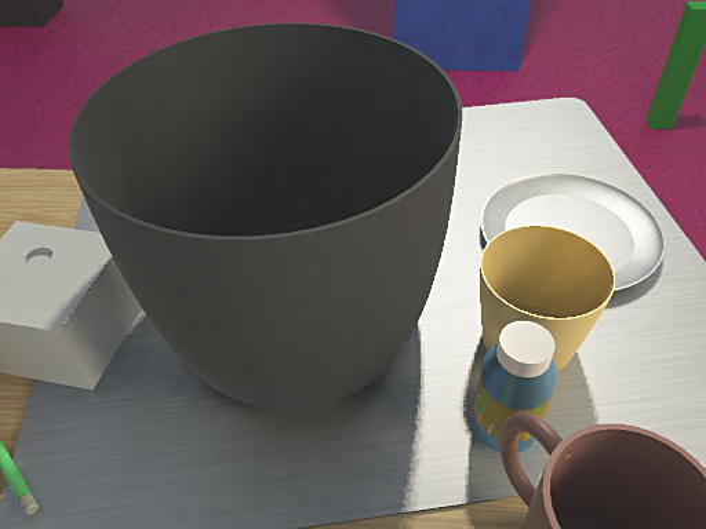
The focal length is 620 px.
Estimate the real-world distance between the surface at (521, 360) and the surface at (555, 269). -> 14 centimeters
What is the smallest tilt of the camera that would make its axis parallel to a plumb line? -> 44°
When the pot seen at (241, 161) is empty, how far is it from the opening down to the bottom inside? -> 17 centimeters
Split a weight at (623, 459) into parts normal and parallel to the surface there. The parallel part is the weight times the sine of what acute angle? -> 90°
